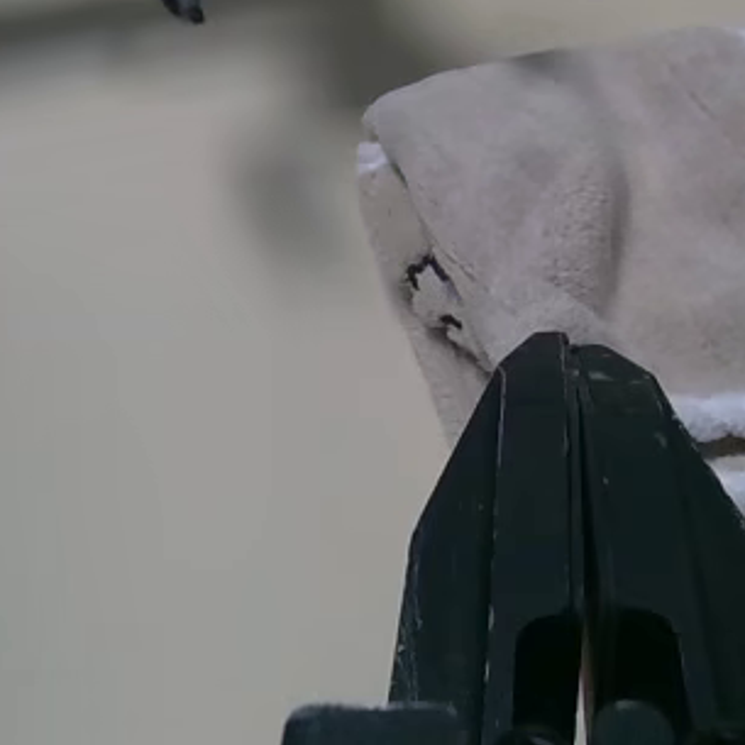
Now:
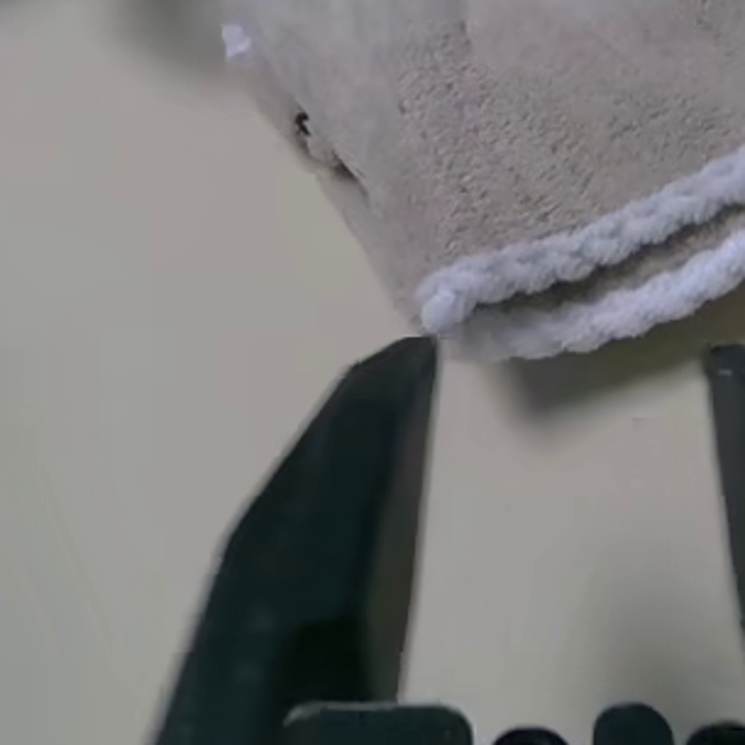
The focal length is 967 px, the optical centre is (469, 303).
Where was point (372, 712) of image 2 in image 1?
on the gripper
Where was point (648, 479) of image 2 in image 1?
hidden
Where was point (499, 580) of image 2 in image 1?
out of view
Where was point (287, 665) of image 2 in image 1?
on the gripper
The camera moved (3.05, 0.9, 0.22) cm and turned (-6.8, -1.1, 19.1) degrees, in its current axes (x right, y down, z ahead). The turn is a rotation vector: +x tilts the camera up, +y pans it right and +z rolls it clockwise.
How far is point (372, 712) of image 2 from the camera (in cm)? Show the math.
In image 1: it moves with the camera, so can't triangulate
Depth by eye: about 6.6 cm
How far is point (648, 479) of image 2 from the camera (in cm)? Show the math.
In image 1: hidden, so can't triangulate
Depth by eye: about 18.8 cm
